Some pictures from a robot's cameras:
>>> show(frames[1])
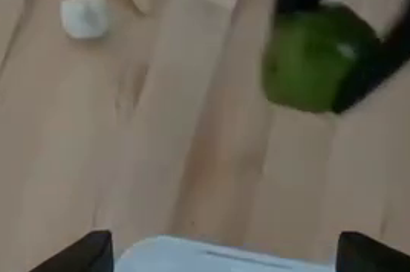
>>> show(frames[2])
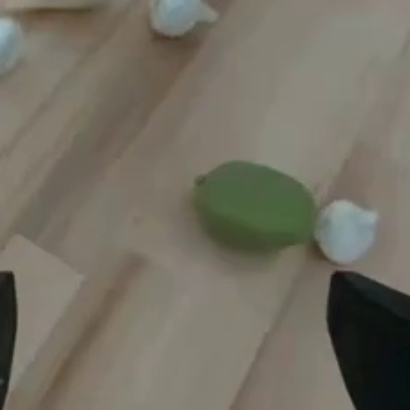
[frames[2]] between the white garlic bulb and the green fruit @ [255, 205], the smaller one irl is the white garlic bulb.
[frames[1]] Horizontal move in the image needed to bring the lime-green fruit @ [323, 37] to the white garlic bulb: left.
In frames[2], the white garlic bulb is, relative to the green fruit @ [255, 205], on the left.
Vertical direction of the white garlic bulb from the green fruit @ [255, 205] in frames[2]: up
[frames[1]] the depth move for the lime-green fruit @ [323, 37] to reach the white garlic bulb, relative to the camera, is farther
